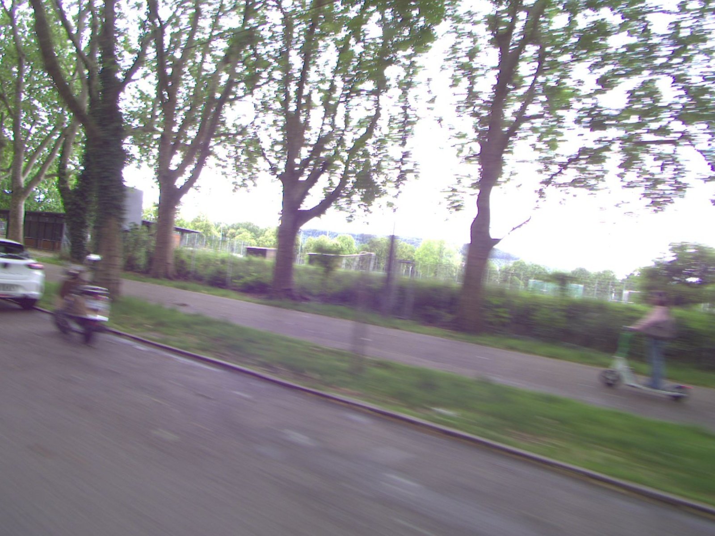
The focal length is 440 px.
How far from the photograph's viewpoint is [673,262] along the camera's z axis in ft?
67.3

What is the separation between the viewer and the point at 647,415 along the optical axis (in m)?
6.67

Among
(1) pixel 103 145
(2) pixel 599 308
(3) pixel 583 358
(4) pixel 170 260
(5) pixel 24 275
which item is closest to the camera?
(5) pixel 24 275

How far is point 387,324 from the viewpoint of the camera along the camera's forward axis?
43.6 ft

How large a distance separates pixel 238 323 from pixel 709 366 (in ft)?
38.6

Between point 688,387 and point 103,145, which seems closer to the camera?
point 688,387

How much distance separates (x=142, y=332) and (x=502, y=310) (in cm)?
1062

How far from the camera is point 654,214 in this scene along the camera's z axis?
20.2 meters

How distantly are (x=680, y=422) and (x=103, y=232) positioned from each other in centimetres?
1187

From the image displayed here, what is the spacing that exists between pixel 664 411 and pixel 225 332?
786 centimetres

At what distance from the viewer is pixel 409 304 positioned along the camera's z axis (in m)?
15.3

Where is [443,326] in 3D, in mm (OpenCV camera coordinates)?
(2722, 1792, 14099)

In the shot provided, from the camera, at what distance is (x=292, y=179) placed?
54.9ft

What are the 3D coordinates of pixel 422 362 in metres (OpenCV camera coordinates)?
(1.28, 1.79, 8.70)

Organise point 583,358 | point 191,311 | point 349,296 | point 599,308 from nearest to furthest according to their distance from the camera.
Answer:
point 583,358 < point 191,311 < point 599,308 < point 349,296

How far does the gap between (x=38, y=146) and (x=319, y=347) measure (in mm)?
39094

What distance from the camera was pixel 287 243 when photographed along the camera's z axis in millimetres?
16732

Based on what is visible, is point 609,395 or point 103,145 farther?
point 103,145

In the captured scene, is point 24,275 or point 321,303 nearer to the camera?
point 24,275

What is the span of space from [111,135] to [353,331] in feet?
24.9

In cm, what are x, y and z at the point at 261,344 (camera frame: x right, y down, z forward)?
(-188, 143, 850)

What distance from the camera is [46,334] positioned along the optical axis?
7055mm

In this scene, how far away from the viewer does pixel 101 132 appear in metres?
10.3
